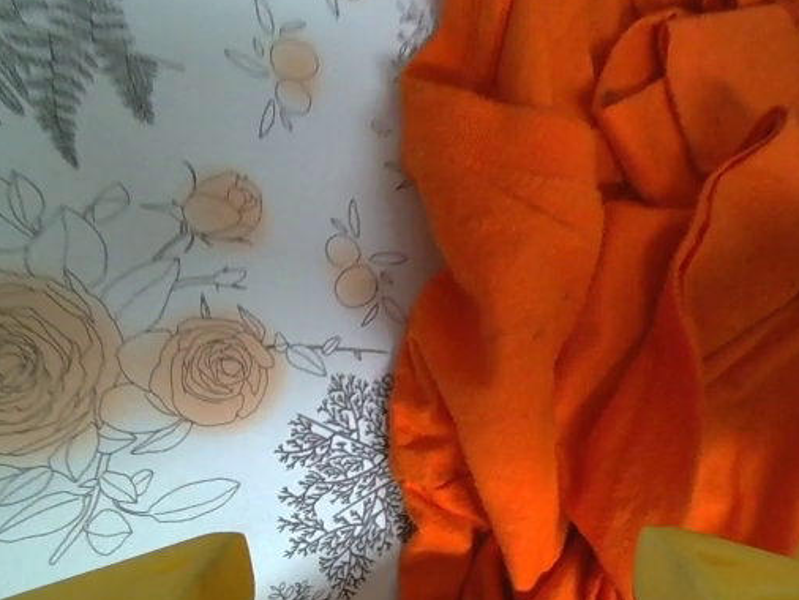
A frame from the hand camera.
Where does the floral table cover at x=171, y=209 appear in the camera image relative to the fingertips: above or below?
The floral table cover at x=171, y=209 appears above the fingertips in the camera image.

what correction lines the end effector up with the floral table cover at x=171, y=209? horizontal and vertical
6.3 centimetres left and 3.5 centimetres up.

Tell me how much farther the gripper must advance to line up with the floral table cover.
Around 7.3 centimetres forward.

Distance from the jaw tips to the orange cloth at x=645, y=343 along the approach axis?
Still 10.0 centimetres.

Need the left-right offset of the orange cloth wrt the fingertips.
It comes to 6.3 centimetres right.

